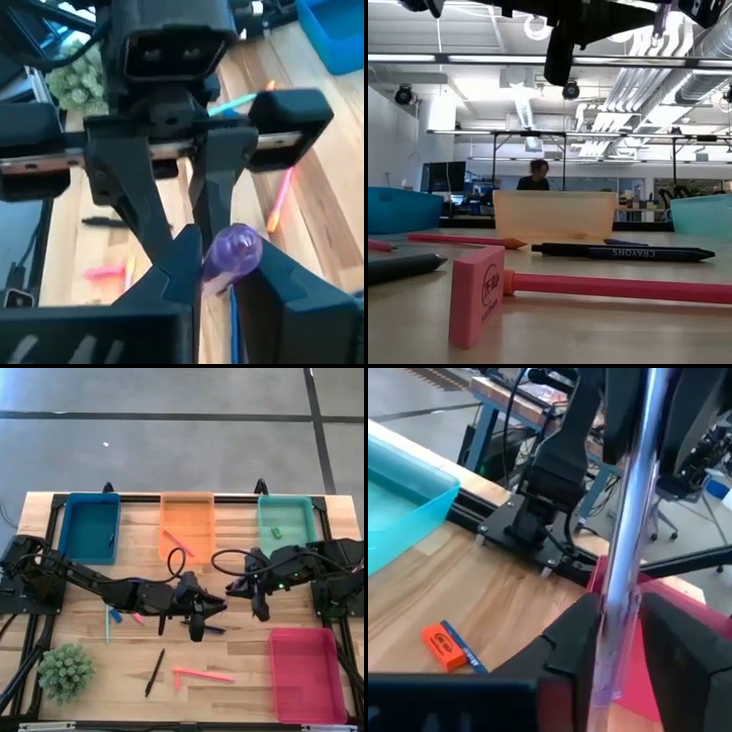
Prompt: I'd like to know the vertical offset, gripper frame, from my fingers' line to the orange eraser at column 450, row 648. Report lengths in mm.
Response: Down by 142 mm

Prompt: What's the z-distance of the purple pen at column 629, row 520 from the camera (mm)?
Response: 95 mm

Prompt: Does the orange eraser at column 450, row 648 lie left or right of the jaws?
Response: Left

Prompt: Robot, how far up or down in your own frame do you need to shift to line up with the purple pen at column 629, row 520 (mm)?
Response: Up by 32 mm

